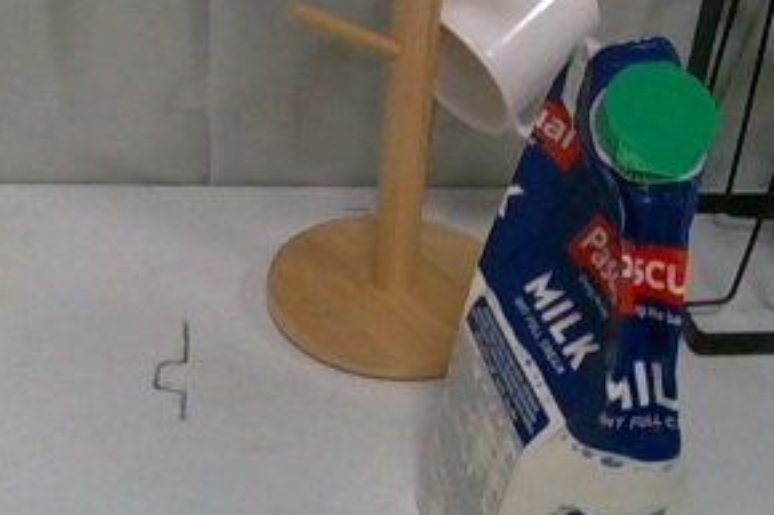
The green cap at [657, 116], when compared with the wooden mug stand at [366, 289] in the photo, sits on the right.
toward the wooden mug stand at [366, 289], the camera-relative depth direction for the green cap at [657, 116]: farther
In image terms, the vertical direction the green cap at [657, 116] must move to reach the wooden mug stand at [366, 289] is down.
